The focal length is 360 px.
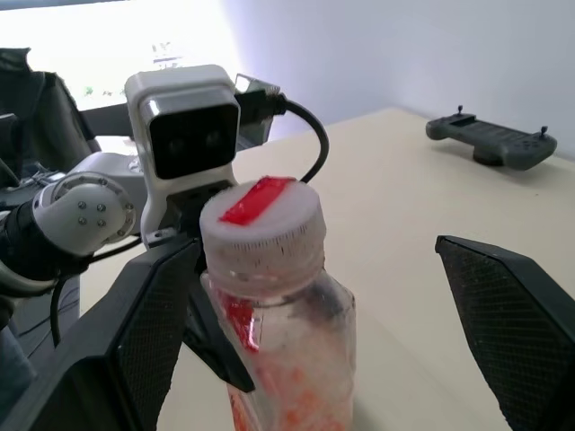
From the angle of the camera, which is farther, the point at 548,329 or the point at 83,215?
the point at 83,215

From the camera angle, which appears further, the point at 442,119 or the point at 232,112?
the point at 442,119

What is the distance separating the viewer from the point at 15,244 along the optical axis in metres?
0.264

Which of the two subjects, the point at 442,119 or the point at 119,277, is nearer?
the point at 119,277

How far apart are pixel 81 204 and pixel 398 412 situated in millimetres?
283

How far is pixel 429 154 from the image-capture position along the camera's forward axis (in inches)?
25.13

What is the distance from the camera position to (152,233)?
0.656 feet

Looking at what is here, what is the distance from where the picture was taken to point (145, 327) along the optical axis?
66 mm

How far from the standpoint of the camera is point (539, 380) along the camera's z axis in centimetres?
6.3

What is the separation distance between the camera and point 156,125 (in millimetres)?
149

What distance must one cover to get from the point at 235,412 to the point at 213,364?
0.163 feet

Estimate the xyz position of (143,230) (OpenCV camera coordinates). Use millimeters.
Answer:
(-82, 8, 205)

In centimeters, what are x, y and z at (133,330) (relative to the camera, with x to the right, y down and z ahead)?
(-2.6, 2.0, 6.2)

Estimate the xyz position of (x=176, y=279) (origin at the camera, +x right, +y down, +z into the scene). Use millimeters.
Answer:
(-25, 15, 83)

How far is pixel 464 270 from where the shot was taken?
89mm

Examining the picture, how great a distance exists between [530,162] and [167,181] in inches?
20.91

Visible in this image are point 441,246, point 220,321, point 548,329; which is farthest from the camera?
point 220,321

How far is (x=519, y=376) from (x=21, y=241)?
0.313m

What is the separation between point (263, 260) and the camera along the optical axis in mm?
113

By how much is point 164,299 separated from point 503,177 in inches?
23.66

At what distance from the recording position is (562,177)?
20.70 inches

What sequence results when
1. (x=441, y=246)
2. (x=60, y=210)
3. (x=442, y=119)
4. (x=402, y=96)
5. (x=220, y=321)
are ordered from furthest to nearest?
(x=402, y=96), (x=442, y=119), (x=60, y=210), (x=220, y=321), (x=441, y=246)
